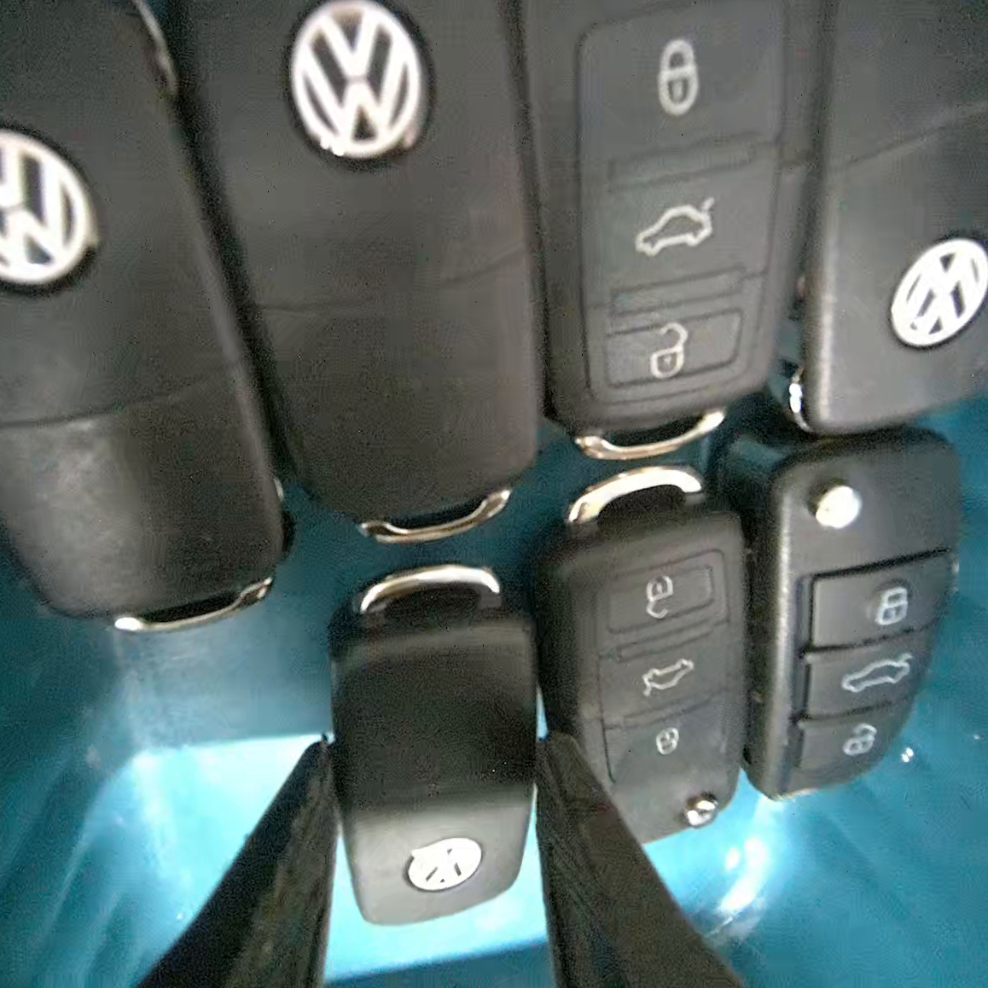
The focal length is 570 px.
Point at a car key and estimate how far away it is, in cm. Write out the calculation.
Position in the image: (431, 787)
Endpoints: (429, 566), (442, 916)
Size in pixels = √((442 - 429)² + (916 - 566)²) = 350 px
Physical size ≈ 5.7 cm
Distance = focal length × physical size / size in pixels = 570 × 5.7 / 350 = 9.3 cm
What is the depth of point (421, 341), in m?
0.063
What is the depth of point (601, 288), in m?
0.064
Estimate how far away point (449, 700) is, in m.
0.083
